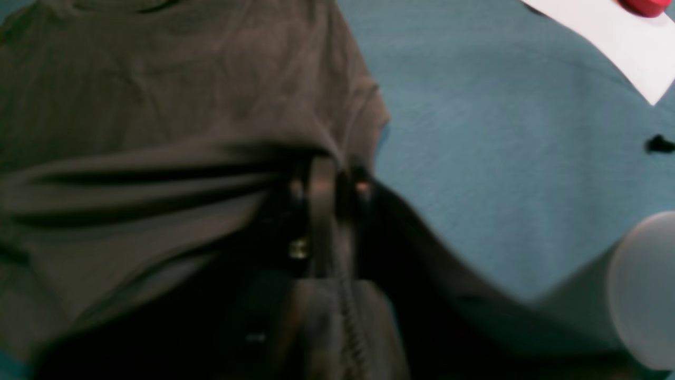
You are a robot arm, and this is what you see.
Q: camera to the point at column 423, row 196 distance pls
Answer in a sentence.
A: The camera is 0.168 m from the point at column 423, row 196.
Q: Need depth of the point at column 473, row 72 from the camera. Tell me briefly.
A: Looks like 0.180 m.
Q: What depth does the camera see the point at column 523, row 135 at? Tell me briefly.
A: About 0.169 m from the camera.
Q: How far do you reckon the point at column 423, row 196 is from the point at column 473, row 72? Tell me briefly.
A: Best guess: 0.086 m.
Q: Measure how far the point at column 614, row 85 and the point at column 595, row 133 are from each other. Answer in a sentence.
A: My estimate is 0.034 m.
